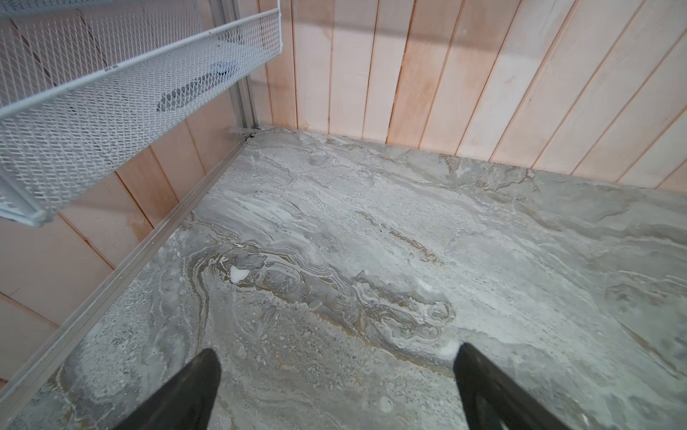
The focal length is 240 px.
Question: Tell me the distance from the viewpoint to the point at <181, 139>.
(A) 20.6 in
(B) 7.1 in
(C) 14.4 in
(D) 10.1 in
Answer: (C) 14.4 in

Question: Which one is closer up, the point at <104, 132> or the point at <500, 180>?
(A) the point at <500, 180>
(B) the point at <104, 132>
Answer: (B) the point at <104, 132>

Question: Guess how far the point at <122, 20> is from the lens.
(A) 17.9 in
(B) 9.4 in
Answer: (B) 9.4 in

